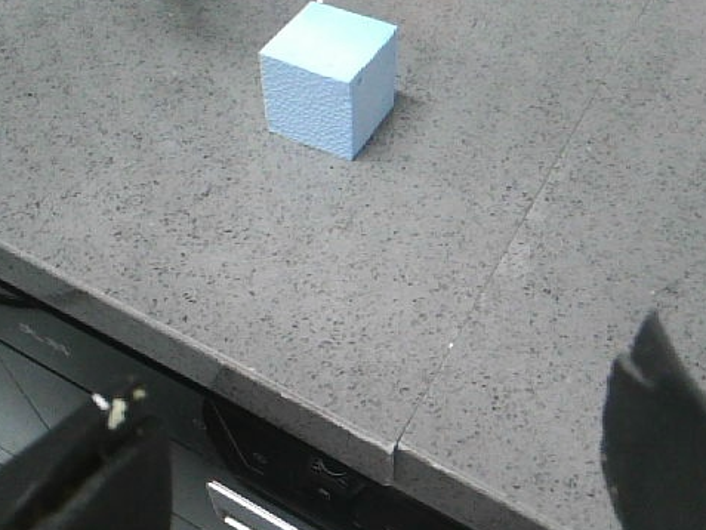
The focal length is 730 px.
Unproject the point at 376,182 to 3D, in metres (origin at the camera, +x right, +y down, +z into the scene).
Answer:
(0.014, -0.048, 0.425)

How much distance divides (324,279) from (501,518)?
142mm

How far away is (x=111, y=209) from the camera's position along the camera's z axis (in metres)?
0.41

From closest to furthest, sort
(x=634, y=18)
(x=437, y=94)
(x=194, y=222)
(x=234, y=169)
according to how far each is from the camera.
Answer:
(x=194, y=222), (x=234, y=169), (x=437, y=94), (x=634, y=18)

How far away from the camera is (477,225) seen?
0.41 metres

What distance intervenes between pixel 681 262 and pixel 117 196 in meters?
0.31

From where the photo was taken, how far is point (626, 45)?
512 millimetres

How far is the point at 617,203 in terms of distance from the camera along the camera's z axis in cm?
41.6

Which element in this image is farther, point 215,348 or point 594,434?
point 215,348

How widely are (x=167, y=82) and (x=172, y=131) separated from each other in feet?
0.16

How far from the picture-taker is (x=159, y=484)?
4.51 inches

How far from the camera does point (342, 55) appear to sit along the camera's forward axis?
1.323 ft

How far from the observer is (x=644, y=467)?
0.330 feet

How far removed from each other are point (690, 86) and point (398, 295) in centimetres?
26.6

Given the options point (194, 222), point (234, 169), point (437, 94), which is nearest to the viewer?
point (194, 222)

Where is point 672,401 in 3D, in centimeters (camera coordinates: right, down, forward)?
(4.2, 1.8, 9.7)

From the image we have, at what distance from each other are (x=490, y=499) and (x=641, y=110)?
28.3cm

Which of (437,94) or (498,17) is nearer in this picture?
(437,94)

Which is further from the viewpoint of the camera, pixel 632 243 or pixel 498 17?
pixel 498 17

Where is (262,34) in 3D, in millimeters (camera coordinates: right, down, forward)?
(-65, -165, 516)

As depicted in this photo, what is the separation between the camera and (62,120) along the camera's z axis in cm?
45.7

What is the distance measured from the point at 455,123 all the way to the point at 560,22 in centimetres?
14.4

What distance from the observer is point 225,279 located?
381 millimetres
